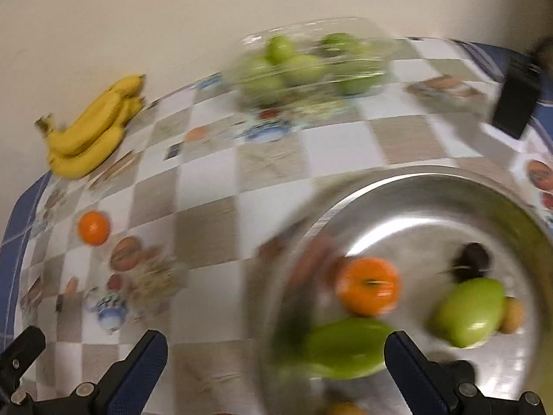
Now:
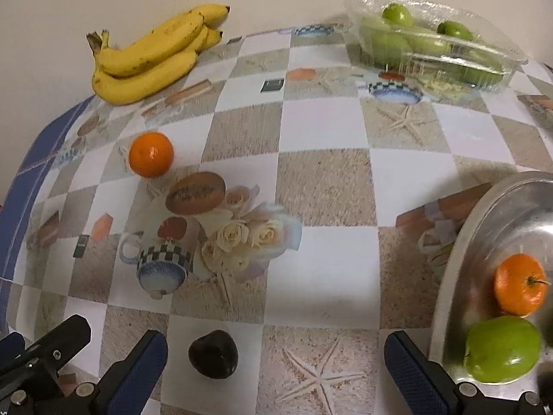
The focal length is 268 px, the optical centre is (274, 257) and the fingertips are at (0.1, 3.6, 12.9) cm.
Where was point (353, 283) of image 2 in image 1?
[225, 307]
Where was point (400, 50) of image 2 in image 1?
[273, 90]
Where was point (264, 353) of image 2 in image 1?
[174, 364]
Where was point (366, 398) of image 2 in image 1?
[243, 392]
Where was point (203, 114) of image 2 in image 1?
[128, 185]
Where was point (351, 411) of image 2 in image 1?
[234, 402]
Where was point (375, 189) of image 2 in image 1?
[241, 228]
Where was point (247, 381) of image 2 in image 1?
[167, 385]
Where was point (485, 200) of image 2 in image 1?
[315, 220]
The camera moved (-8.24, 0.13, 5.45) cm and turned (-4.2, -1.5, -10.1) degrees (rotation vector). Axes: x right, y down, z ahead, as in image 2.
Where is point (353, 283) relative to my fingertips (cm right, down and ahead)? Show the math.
Match in image 1: (225, 307)
Lens distortion: small
Without the rotation = (225, 307) rotated by (4.2, 1.5, 10.1) degrees = (226, 278)
Disparity in x = 226 − 353 = -127 px
Pixels from centre = 226 − 274 = -48 px
Depth = (focal length × move right − pixels from centre × move ahead) ÷ disparity = (268 × (-8.24) − (-48) × 5.45) ÷ (-127) = (-2208.32 − (-261.6)) ÷ (-127) = -1946.72 ÷ (-127) = 15.3 cm
Right of the camera ≈ 4.7 cm
Down from the camera ≈ 1.5 cm
Offset = (right, down, depth) − fingertips = (4.7, 1.5, 15.3) − (0.1, 3.6, 12.9) = (4.6, -2.1, 2.4) cm
Between the fingers? no
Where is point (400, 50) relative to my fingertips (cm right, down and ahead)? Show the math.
Match in image 1: (273, 90)
Lens distortion: too large to triangulate
Estimated depth ≈ 17.2 cm
Right of the camera ≈ 11.8 cm
Down from the camera ≈ -19.2 cm
Offset = (right, down, depth) − fingertips = (11.8, -19.2, 17.2) − (0.1, 3.6, 12.9) = (11.7, -22.8, 4.3) cm
Between the fingers? no
